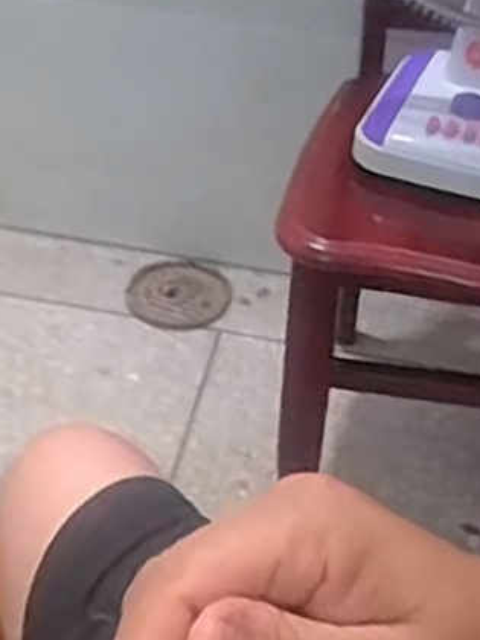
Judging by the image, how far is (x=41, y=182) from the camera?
1735mm

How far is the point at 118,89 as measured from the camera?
1589 millimetres

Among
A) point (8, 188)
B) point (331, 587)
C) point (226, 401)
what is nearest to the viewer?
point (331, 587)

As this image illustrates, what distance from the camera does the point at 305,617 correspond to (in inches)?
10.23

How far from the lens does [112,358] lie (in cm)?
144.4

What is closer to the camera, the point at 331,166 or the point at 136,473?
the point at 136,473

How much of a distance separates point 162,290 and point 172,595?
4.220 feet

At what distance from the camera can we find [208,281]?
1.540 meters

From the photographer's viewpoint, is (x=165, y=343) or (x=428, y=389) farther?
(x=165, y=343)

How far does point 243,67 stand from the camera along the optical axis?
57.68 inches

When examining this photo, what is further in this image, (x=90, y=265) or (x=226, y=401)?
(x=90, y=265)

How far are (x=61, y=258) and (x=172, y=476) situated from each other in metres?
0.432

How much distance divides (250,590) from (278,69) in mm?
1266

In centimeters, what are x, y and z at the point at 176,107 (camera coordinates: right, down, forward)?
(-9.8, -32.4, 158.0)

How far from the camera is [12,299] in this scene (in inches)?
59.44

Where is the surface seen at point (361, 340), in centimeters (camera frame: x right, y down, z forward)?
(17.6, 2.9, 150.8)

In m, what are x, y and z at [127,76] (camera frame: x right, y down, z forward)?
(-0.172, -0.368, 1.571)

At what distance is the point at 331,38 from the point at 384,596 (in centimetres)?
121.7

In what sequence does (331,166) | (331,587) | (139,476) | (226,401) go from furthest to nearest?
(226,401) → (331,166) → (139,476) → (331,587)

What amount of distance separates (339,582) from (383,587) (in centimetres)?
1.1

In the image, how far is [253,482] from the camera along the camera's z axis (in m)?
1.269

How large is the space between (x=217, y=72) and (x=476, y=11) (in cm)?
62.2

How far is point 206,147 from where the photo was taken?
161.2cm
